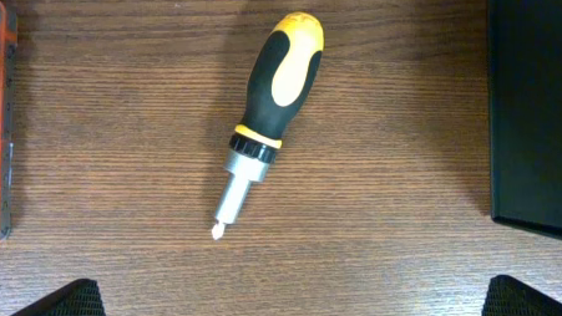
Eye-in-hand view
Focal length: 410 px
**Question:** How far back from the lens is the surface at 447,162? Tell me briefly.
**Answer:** About 224 mm.

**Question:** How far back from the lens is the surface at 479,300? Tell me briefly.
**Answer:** About 224 mm.

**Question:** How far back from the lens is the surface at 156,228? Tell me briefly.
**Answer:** About 213 mm.

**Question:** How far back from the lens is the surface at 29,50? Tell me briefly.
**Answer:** About 211 mm.

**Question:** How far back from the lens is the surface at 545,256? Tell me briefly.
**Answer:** About 227 mm.

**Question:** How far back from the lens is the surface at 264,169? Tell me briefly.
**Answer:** About 198 mm.

